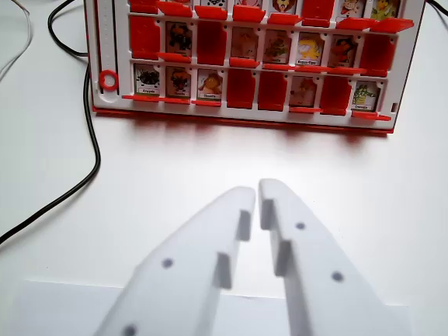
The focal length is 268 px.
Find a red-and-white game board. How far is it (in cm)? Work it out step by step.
Location: (249, 101)
Edges: (90, 58), (411, 58)
Size in the image = 411 - 90 = 321 px
Physical size: about 30.6 cm
Depth = focal length * physical size / size in the image = 268 * 30.6 / 321 = 25.5 cm
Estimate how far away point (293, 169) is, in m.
0.262
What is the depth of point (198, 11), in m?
0.233
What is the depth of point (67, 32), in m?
0.337
